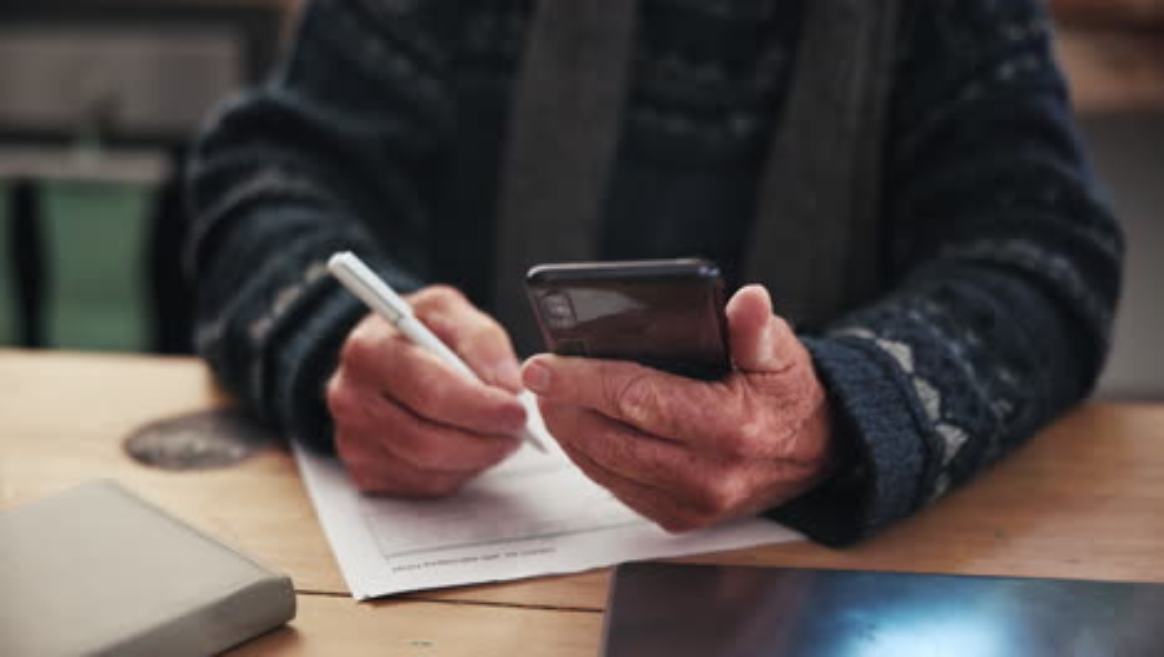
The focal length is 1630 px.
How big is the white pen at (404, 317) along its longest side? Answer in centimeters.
14.2 centimeters
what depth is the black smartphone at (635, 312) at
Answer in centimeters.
71.2 centimeters
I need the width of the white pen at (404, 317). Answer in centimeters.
1.2 centimeters
